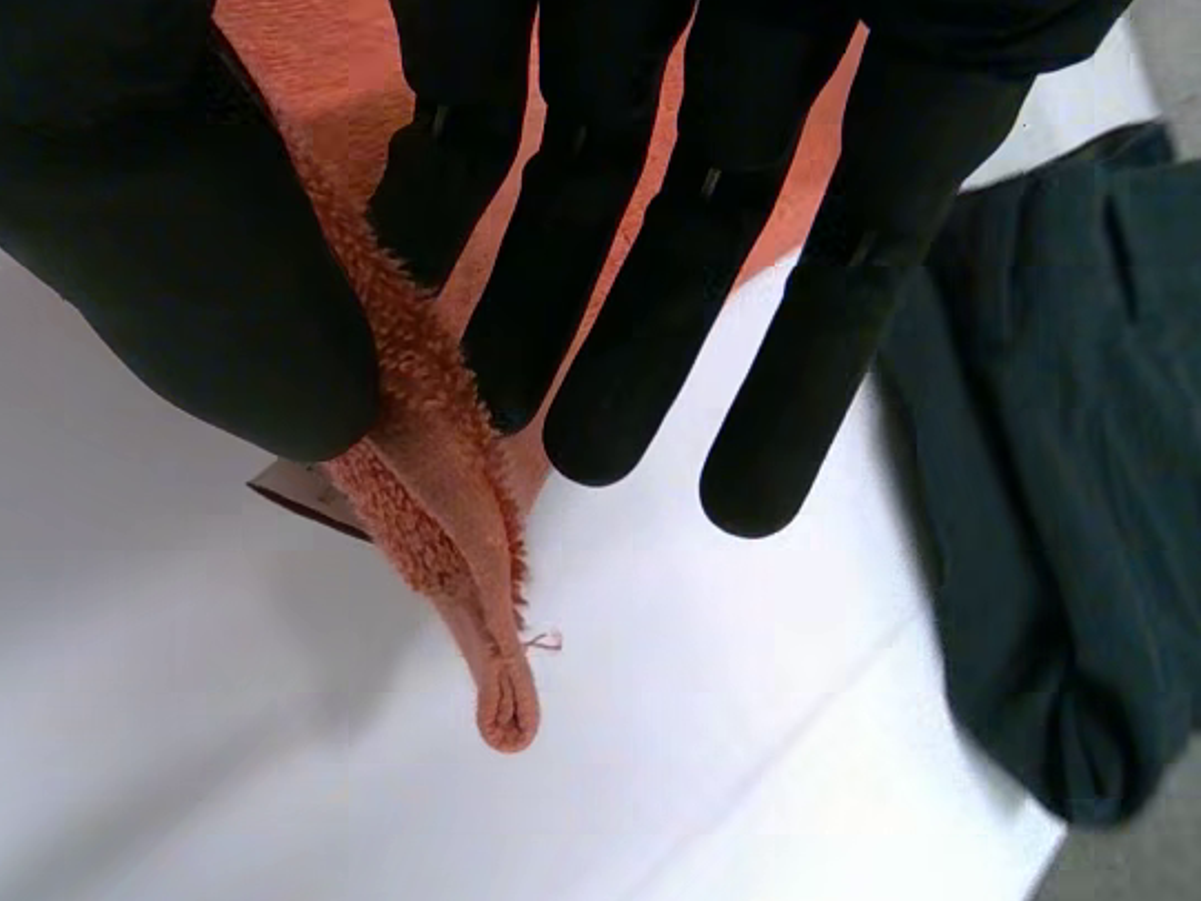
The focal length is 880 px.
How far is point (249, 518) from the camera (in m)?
0.19
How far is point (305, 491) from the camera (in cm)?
19.5
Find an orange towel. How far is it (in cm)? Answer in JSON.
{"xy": [309, 49], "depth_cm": 19.9}
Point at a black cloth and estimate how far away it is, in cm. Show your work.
Position in the image: (1040, 358)
Endpoints: (1040, 169), (1040, 797)
Size in the image = 797 - 169 = 628 px
Real size: about 21.3 cm
Distance = focal length * real size / size in the image = 880 * 21.3 / 628 = 29.8 cm
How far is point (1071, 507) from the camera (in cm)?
28.5
